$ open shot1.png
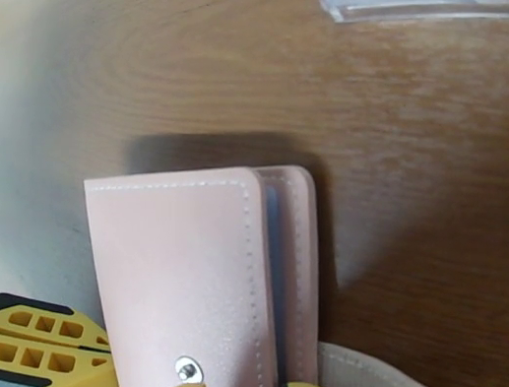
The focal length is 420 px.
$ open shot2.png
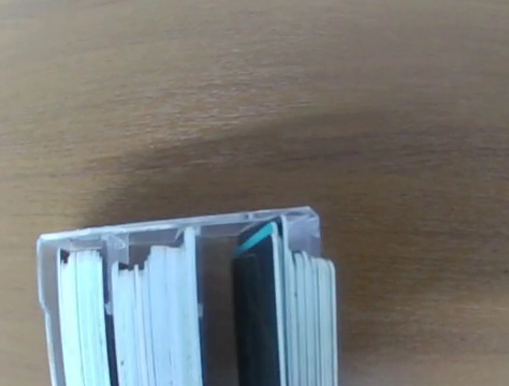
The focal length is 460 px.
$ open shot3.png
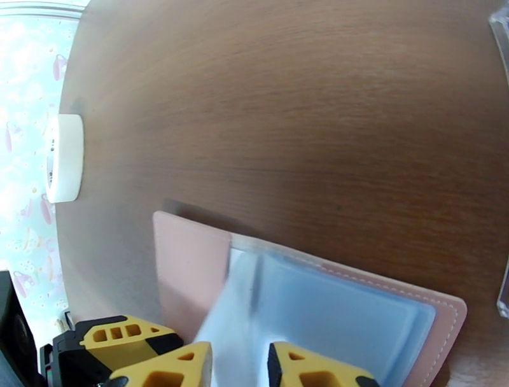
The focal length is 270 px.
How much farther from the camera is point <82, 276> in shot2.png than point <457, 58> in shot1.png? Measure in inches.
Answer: 2.6
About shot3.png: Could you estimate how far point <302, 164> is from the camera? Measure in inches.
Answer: 3.9
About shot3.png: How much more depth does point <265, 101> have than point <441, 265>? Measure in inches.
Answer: 1.4
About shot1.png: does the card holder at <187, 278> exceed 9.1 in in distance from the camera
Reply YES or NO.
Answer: NO
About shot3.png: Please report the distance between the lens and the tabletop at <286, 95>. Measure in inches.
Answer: 3.9
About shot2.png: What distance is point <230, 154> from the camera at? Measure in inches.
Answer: 7.3
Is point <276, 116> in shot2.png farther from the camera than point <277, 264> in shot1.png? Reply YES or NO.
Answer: YES
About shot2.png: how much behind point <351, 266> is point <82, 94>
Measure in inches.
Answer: 1.4
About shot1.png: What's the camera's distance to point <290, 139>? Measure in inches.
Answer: 3.7
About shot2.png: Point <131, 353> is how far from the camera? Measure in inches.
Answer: 4.7
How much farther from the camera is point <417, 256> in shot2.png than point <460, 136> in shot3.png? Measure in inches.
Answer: 4.1
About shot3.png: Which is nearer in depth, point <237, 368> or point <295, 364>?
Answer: point <295, 364>
